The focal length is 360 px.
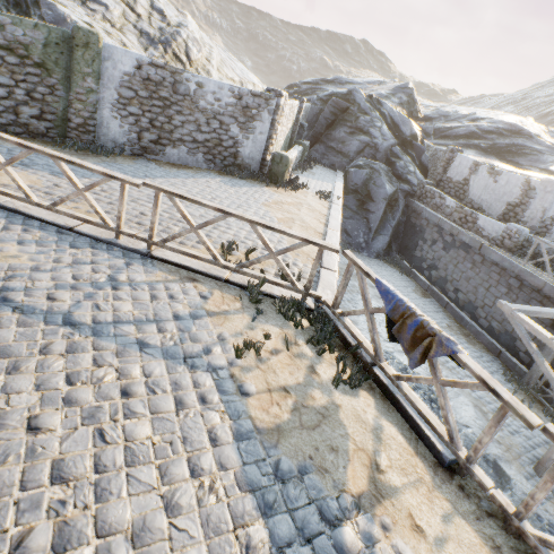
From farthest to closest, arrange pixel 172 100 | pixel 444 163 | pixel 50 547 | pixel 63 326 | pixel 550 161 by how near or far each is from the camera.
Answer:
pixel 550 161 > pixel 444 163 > pixel 172 100 > pixel 63 326 > pixel 50 547

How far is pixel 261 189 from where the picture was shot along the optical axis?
12539mm

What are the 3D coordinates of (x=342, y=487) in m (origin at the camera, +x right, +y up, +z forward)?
(0.65, -2.04, 3.66)

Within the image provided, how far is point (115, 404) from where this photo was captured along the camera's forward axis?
3.83 metres

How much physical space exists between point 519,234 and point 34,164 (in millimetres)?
16157

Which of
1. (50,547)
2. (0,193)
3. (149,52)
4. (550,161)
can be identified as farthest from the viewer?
(550,161)

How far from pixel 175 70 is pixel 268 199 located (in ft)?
15.9

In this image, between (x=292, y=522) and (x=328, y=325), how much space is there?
2.89 metres

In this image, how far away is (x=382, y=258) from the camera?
1917 centimetres

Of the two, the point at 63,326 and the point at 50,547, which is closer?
the point at 50,547

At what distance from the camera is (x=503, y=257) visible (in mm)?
13867

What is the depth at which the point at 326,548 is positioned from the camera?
10.4ft

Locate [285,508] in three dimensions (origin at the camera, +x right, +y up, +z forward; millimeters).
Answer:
(88, -2030, 3359)

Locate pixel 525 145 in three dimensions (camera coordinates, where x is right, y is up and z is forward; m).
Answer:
(18.83, 10.02, 25.70)

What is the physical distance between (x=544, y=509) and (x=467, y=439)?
1.92 meters

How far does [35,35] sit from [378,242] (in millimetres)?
15928

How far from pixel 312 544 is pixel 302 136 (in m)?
20.7

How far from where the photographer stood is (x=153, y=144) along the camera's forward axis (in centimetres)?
1181

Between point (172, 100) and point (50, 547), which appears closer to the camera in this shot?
point (50, 547)

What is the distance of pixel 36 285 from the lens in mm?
5081

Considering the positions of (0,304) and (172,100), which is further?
(172,100)

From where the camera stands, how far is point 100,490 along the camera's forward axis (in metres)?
3.13

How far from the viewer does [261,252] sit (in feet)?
26.0
